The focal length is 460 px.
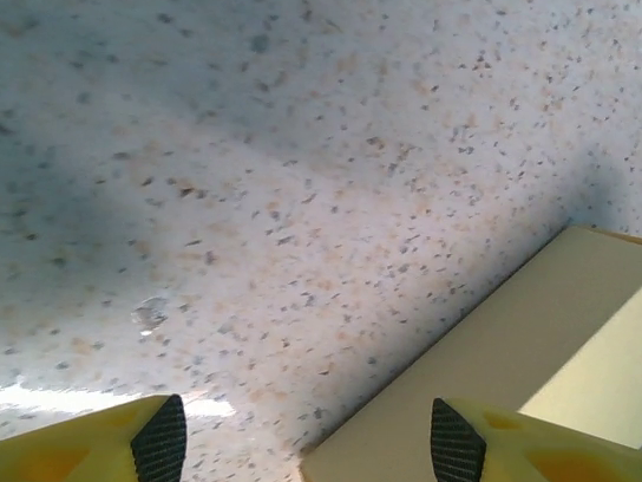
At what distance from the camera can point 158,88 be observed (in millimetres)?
101

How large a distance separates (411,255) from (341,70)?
0.066 meters

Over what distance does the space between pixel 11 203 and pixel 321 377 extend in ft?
0.341

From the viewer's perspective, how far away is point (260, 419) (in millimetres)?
146

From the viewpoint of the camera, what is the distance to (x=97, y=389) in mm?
114

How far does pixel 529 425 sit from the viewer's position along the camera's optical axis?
0.248ft

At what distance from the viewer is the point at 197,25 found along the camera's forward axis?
0.101m

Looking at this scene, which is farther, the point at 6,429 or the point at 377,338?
the point at 377,338

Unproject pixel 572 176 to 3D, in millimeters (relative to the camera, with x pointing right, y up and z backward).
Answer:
(103, 26, -193)

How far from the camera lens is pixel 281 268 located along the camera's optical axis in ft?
0.433

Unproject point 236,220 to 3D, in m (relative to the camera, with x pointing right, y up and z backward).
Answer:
(-0.022, 0.005, -0.120)

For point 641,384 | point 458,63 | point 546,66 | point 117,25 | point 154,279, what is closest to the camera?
point 117,25

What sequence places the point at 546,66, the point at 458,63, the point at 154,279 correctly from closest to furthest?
the point at 154,279 → the point at 458,63 → the point at 546,66

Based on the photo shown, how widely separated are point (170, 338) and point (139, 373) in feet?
0.040

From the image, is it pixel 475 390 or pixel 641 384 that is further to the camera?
pixel 641 384

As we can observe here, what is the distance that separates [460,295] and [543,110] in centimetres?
7.4

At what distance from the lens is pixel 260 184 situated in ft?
0.396

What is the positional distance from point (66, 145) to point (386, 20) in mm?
87

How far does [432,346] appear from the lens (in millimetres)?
179

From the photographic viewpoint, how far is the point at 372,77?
12.8 centimetres

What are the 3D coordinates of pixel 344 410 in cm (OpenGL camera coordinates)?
(0.8, -6.1, -16.5)

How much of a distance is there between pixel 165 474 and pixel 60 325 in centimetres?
4.7
